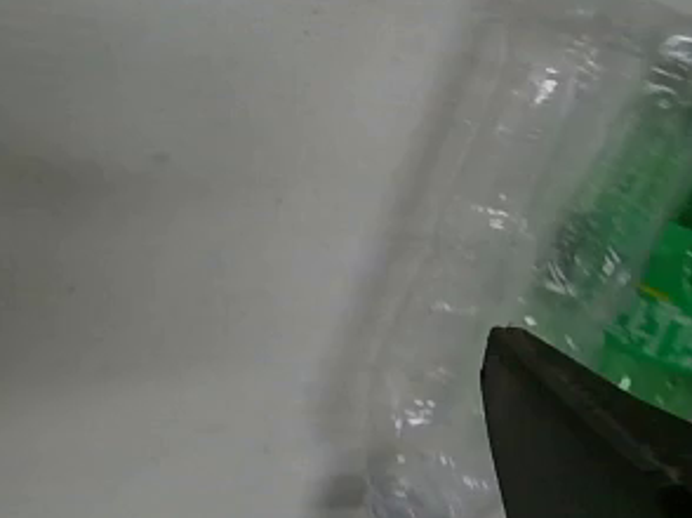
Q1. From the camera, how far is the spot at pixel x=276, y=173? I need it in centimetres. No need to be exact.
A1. 26 centimetres

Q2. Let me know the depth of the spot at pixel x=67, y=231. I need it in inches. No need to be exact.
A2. 9 inches

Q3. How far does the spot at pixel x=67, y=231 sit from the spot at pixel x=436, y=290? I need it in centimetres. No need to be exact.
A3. 13 centimetres

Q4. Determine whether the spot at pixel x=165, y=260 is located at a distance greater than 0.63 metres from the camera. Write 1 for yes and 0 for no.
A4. 0

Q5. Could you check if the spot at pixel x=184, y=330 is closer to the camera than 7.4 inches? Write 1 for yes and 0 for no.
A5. 0

